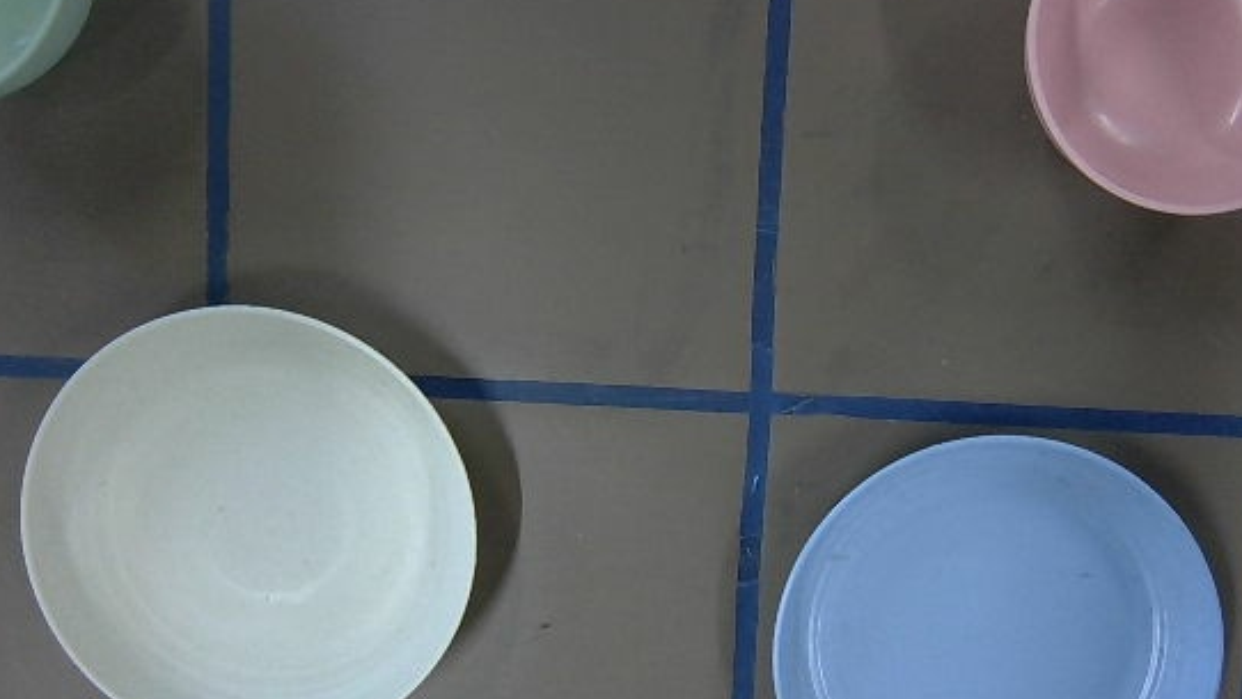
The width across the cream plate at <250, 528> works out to 20 cm.
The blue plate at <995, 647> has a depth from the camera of 49 cm.
